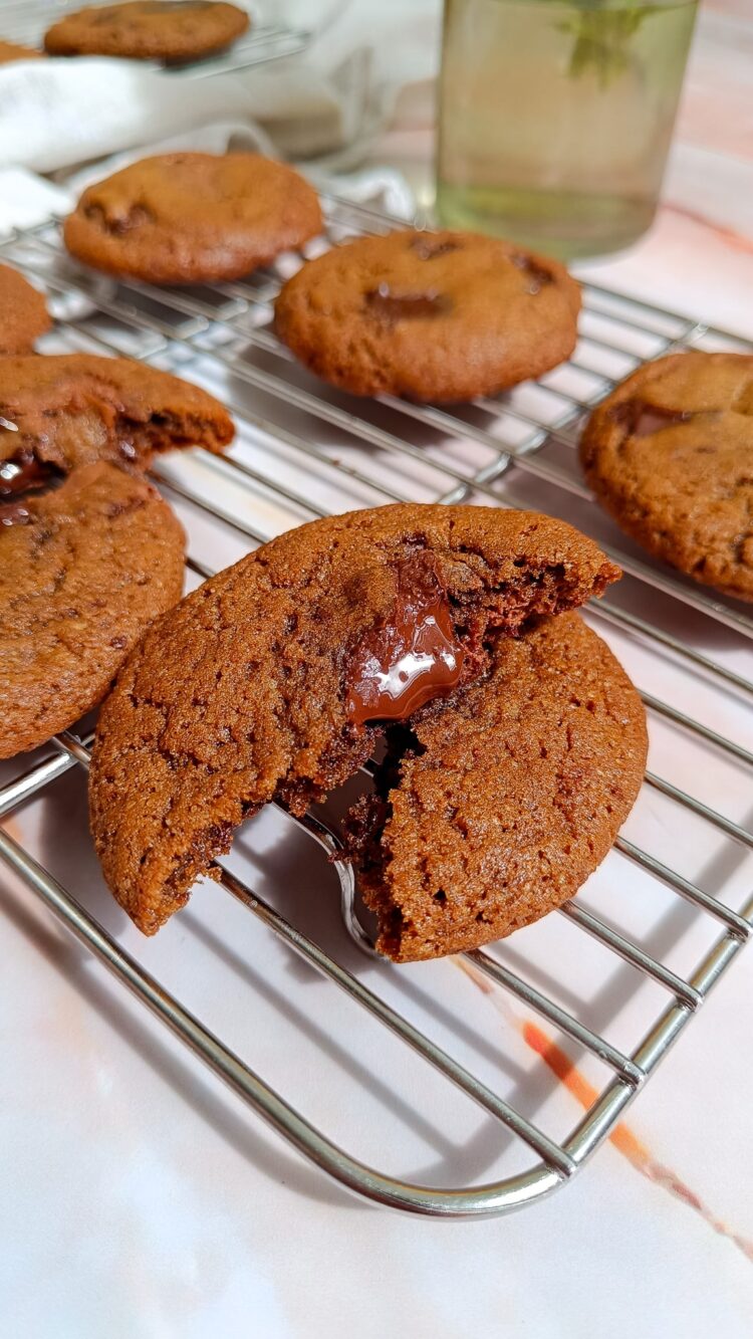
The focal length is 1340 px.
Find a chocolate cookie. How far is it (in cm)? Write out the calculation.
Pixel: (310, 678)
Edges: (93, 819), (559, 521)
Apparent size = sqrt((559 - 93)^2 + (819 - 521)^2) = 553 px
Physical size ≈ 7.5 cm
Depth = focal length * physical size / apparent size = 1340 * 7.5 / 553 = 18.2 cm
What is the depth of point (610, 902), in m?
0.188
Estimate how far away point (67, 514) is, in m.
0.212
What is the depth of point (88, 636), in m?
0.196
